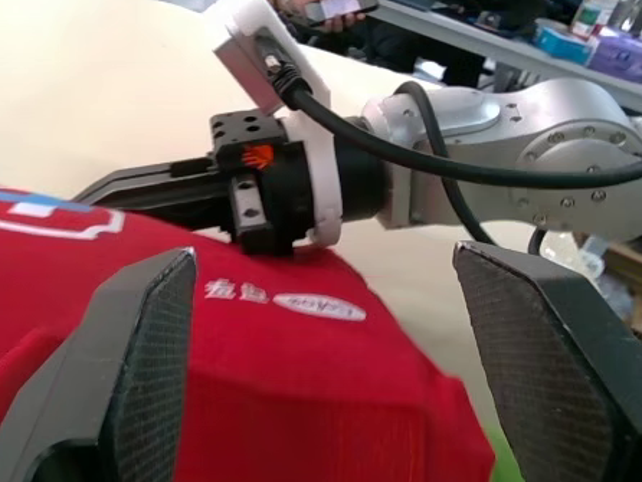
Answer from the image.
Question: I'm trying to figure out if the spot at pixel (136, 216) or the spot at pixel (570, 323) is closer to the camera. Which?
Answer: The spot at pixel (570, 323)

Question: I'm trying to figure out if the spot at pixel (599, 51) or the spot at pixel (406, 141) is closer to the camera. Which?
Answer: The spot at pixel (406, 141)

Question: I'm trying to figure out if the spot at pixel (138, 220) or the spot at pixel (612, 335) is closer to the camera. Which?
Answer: The spot at pixel (612, 335)

